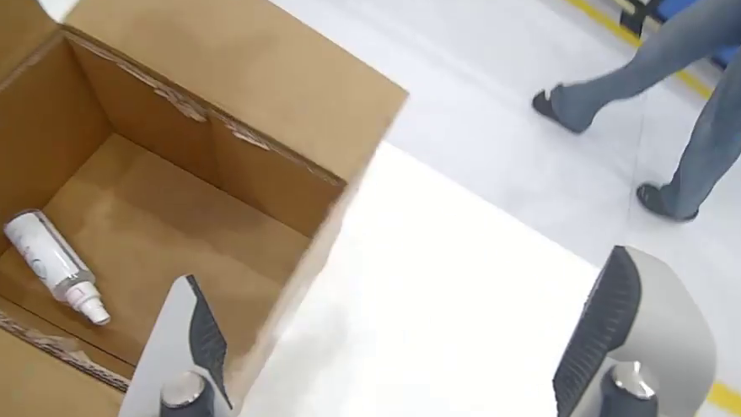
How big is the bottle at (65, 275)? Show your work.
Physical size ≈ 14.1 cm
Opposite edges: (16, 215), (105, 323)
Size in pixels = √((105 - 16)² + (323 - 215)²) = 140 px
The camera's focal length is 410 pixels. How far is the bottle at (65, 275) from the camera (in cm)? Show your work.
Depth = focal length · physical size / size in pixels = 410 · 14.1 / 140 = 41.3 cm
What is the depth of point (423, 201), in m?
0.584
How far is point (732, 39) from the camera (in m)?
1.121
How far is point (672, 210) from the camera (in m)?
1.581
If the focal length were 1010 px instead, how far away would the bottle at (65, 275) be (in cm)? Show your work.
Depth = focal length · physical size / size in pixels = 1010 · 14.1 / 140 = 101.7 cm
